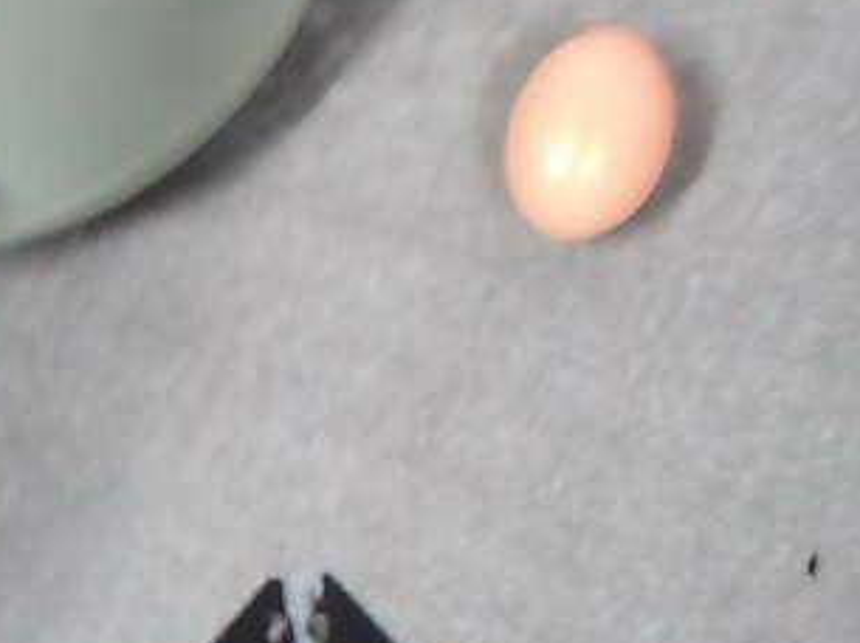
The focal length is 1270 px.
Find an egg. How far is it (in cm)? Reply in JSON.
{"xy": [590, 142], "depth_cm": 33.2}
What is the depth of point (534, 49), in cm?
38.4
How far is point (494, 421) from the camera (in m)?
0.351
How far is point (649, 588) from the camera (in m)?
0.324
